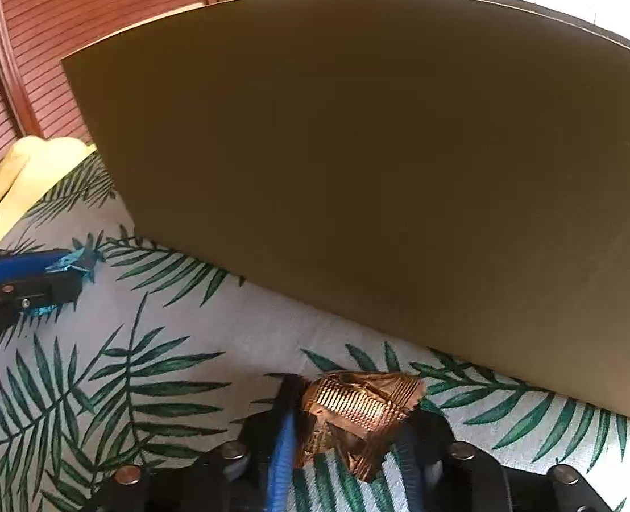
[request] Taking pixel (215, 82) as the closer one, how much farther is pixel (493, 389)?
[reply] About 3.0 cm.
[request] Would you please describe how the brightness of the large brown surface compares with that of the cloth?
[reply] The large brown surface looks dark and shaded, while the cloth is more brightly lit.
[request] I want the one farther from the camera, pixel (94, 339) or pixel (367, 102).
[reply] Pixel (94, 339).
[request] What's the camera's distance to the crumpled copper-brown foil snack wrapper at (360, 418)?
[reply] About 8.8 cm.
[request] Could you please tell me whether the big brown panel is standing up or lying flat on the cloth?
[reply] The big brown panel appears to be standing upright on the cloth.
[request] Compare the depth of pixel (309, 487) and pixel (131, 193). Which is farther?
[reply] Pixel (131, 193).
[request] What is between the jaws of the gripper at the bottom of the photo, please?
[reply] A crinkled, shiny copper-coloured foil item
